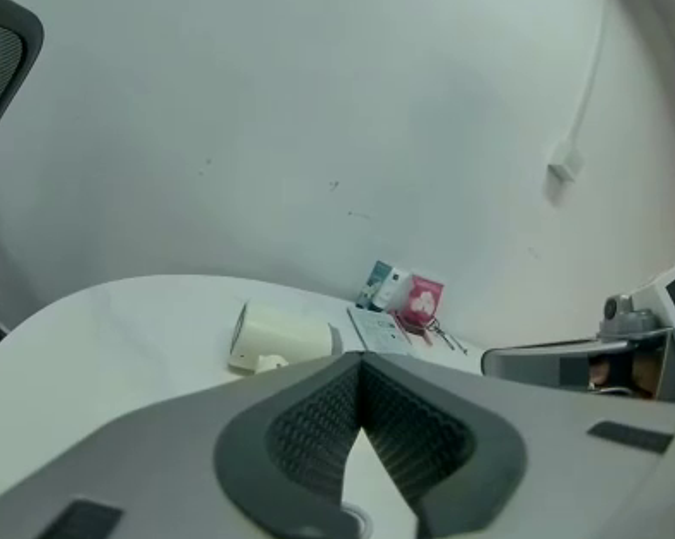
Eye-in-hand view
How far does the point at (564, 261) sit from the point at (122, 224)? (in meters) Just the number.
1.171

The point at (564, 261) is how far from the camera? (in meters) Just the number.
0.651

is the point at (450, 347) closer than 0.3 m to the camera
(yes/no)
no

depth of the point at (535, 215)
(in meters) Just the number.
0.572

